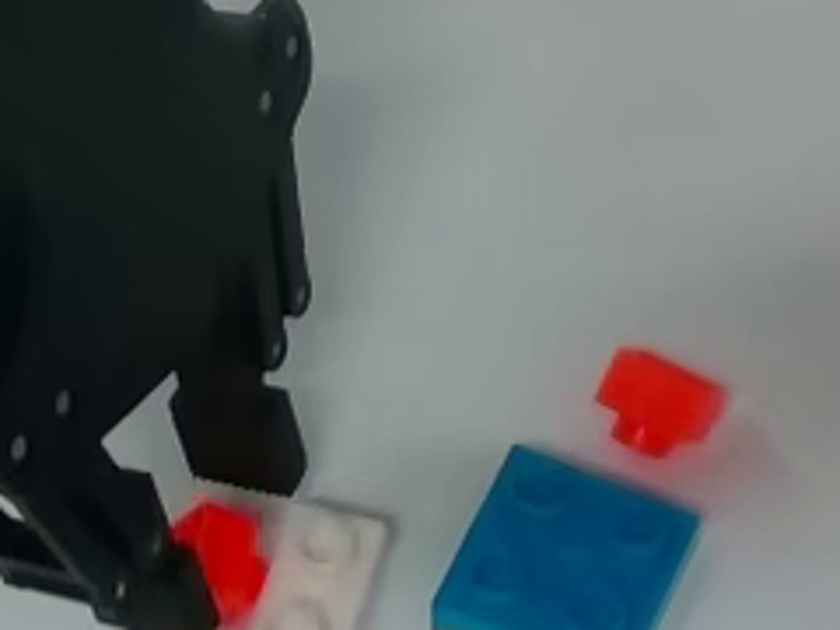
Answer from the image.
How much jaw opening does the small red block near column 663, row 407 require? Report lengths in cm. Leave out the unit.
1.8
Give me the depth of the small red block near column 663, row 407. Report lengths in cm. Leave out the unit.
32.7
depth from camera for the blue block near column 561, row 582
Report lengths in cm. Leave out the unit.
31.6
